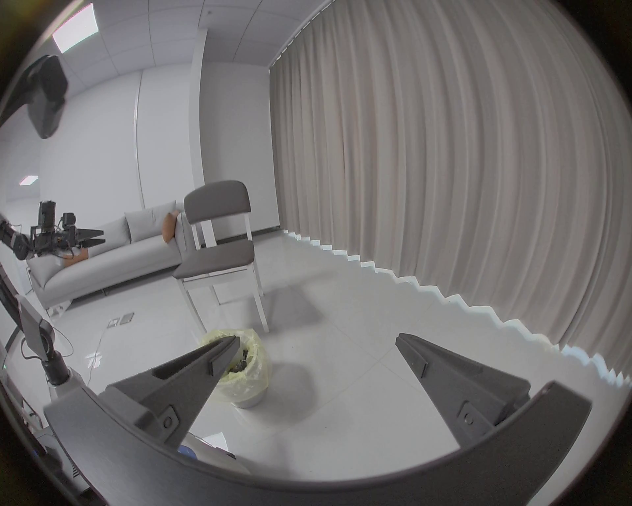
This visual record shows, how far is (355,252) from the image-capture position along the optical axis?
5.471 feet

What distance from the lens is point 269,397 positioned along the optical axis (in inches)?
21.16

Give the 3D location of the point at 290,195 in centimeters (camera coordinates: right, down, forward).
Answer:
(-35.5, -83.0, 237.0)

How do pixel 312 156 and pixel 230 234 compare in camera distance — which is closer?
pixel 312 156

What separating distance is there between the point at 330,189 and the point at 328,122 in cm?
67.3

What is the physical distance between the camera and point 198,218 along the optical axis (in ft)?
2.832

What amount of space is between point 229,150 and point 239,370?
275.5 centimetres

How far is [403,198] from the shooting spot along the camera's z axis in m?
1.059

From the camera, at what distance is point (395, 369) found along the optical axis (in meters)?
0.603

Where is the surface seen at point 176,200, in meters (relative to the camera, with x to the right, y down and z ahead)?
(-1.879, -0.721, 1.865)

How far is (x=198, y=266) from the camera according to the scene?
26.24 inches

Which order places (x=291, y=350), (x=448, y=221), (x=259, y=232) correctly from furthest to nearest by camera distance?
1. (x=259, y=232)
2. (x=448, y=221)
3. (x=291, y=350)

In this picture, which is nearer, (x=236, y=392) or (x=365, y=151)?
(x=236, y=392)

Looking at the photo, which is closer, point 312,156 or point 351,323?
point 351,323

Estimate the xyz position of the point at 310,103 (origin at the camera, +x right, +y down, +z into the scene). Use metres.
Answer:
(-0.060, -1.700, 1.553)

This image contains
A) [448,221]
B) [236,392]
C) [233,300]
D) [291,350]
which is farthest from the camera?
[233,300]

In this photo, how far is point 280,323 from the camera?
0.932 metres

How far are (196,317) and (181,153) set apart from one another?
224.6 centimetres

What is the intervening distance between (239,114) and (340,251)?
2.572 meters

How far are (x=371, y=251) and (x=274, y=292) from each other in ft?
2.969

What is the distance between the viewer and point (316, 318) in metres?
0.961

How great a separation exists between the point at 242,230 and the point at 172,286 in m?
1.441

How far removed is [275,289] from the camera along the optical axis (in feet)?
4.201
